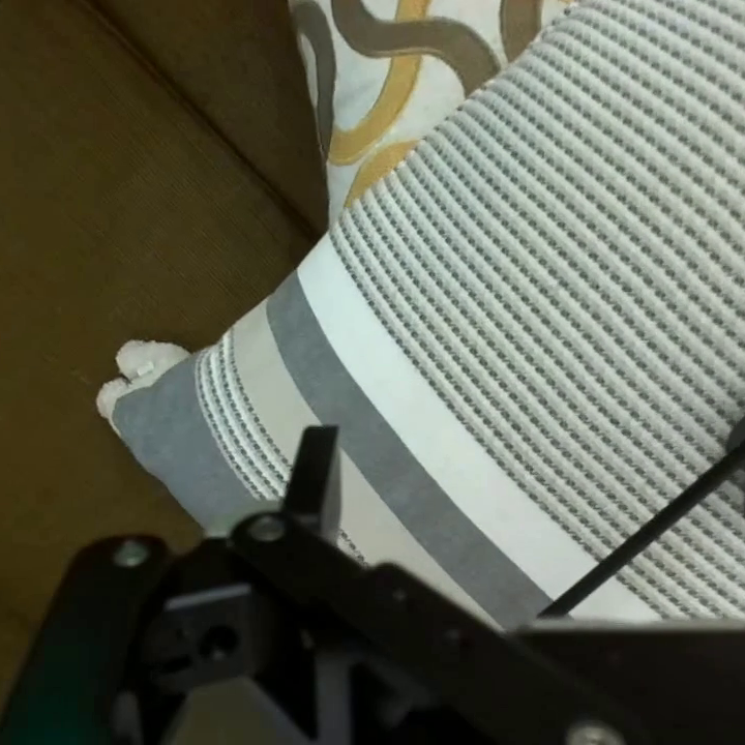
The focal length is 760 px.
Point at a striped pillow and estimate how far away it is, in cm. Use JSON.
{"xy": [545, 311], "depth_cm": 28.9}
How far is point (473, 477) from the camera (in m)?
0.301
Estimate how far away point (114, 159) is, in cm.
69.8
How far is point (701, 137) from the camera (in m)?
0.269
